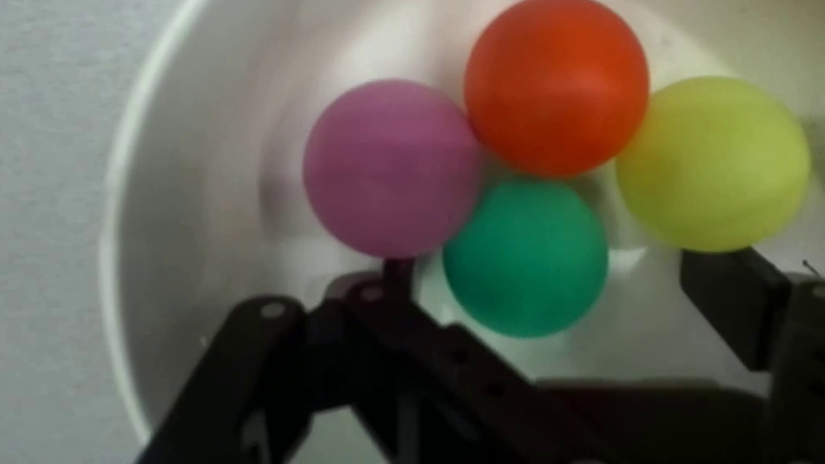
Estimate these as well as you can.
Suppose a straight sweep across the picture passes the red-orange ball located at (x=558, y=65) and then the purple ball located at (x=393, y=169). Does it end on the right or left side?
Left.
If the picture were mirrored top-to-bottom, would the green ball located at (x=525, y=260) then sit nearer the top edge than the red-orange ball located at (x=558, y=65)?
Yes.
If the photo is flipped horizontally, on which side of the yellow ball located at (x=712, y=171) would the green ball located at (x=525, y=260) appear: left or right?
Right.
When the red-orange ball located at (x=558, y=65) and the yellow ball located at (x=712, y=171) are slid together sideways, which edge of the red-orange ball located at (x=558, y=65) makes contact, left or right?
Right.
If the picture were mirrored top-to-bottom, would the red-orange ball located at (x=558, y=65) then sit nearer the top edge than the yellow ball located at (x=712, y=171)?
No.
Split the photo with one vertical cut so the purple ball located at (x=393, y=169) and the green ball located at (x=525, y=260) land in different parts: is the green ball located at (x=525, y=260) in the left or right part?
Right.
